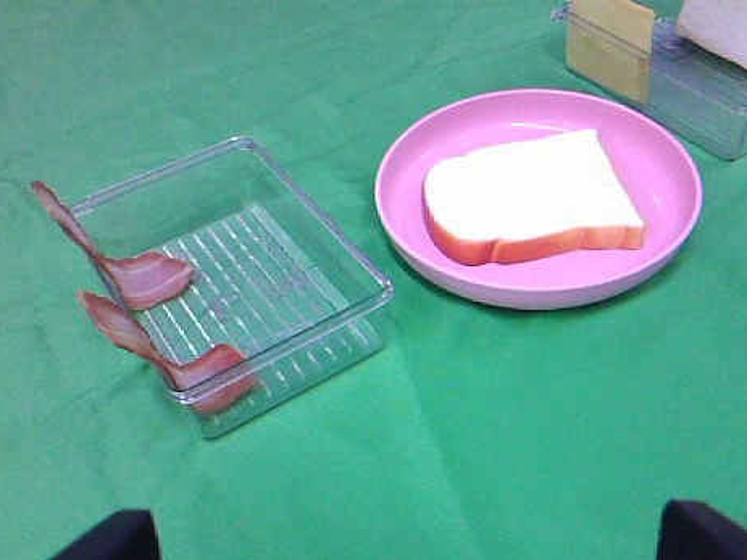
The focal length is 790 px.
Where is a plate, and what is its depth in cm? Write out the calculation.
Pixel: (657, 170)
Edge pixels: (376, 199), (701, 199)
Apparent span = 701 - 376 = 325 px
Actual span ≈ 20.7 cm
Depth = focal length × actual span / apparent span = 790 × 20.7 / 325 = 50.3 cm
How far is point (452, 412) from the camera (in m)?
0.45
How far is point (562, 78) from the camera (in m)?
0.66
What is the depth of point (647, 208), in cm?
53.1
